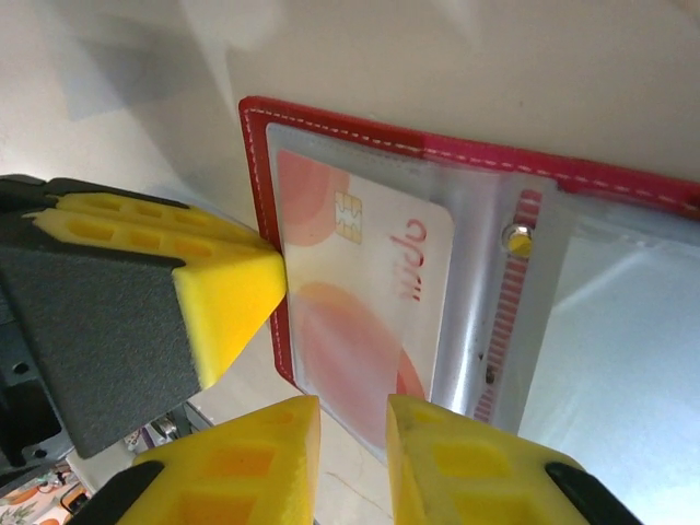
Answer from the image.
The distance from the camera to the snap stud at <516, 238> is 7.7 centimeters.
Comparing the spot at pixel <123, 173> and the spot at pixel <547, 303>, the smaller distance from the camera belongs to the spot at pixel <547, 303>.
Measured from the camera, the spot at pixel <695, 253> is 5.5 centimeters away.
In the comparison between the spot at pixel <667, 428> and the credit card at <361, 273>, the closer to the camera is the spot at pixel <667, 428>.
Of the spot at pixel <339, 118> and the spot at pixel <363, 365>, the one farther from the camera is the spot at pixel <363, 365>.
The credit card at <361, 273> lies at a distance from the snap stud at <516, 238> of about 4.1 centimeters.
